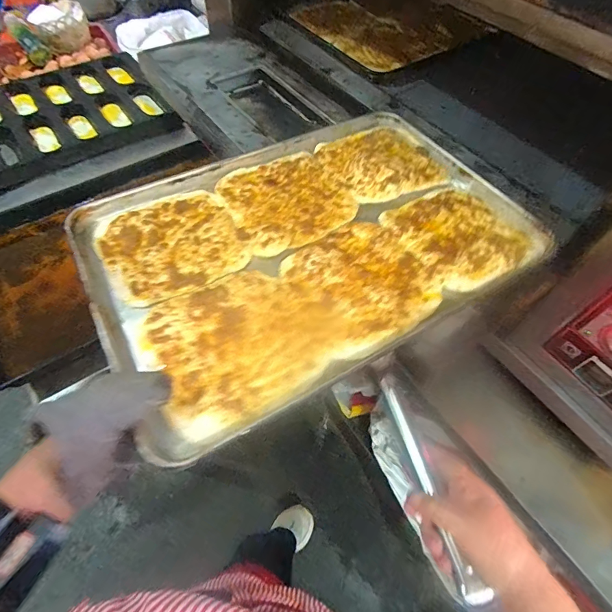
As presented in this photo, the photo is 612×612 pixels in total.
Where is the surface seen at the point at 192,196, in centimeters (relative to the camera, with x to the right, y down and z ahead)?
(-17.7, -17.2, 60.0)

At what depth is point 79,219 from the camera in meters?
0.546

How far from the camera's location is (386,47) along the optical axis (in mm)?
878

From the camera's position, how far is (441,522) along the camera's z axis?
383 mm

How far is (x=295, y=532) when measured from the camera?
1.143 meters

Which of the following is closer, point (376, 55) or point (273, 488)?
point (376, 55)

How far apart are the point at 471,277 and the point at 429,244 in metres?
0.073

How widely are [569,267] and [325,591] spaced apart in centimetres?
105.9

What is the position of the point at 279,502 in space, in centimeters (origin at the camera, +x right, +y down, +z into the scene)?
(-8.3, 58.6, 124.0)

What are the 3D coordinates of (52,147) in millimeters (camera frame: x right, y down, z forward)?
(-642, -401, 946)

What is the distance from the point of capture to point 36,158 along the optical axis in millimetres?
914

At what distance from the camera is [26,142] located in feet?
3.216

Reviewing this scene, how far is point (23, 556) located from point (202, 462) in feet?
3.183

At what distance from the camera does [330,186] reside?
63.6 cm

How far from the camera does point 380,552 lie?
1.168 meters

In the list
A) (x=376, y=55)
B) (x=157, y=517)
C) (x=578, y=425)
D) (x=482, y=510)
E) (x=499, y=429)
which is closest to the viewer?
(x=482, y=510)

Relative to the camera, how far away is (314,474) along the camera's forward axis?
4.099 ft

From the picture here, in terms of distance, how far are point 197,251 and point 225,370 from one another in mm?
183

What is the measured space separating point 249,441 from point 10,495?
929mm

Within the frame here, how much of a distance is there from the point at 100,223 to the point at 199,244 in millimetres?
151

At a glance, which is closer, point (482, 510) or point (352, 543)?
point (482, 510)

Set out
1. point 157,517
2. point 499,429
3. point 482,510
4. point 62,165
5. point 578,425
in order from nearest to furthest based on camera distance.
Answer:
1. point 482,510
2. point 578,425
3. point 499,429
4. point 62,165
5. point 157,517

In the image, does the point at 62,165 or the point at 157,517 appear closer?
the point at 62,165
